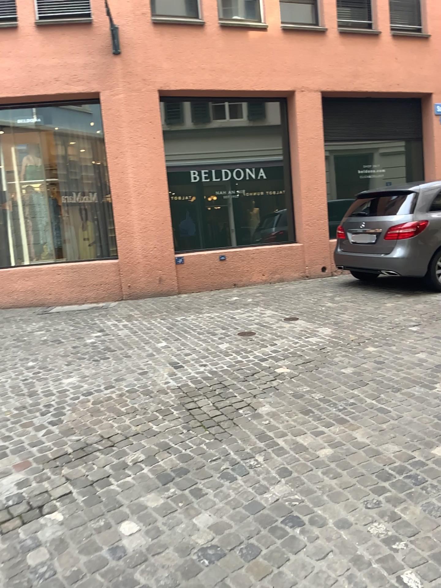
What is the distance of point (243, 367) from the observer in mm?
4293

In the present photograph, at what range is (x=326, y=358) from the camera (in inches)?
171

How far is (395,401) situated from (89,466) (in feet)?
6.64

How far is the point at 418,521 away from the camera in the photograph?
7.14 feet

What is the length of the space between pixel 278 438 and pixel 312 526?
32.1 inches

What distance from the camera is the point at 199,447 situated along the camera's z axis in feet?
9.66

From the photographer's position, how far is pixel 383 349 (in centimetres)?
439

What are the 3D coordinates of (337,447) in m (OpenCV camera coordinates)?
(0.68, 0.93, 2.83)

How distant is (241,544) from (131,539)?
1.61 feet

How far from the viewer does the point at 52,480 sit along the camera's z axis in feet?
8.79

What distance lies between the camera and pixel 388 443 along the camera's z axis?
2820 millimetres

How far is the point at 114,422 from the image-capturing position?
333 cm

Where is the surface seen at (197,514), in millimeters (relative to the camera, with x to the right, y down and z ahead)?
(-104, 1076, 2316)

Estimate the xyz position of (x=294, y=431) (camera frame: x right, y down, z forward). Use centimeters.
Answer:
(47, 91, 307)

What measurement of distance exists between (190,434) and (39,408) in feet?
4.04

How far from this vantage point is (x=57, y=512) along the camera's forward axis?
2.40 metres
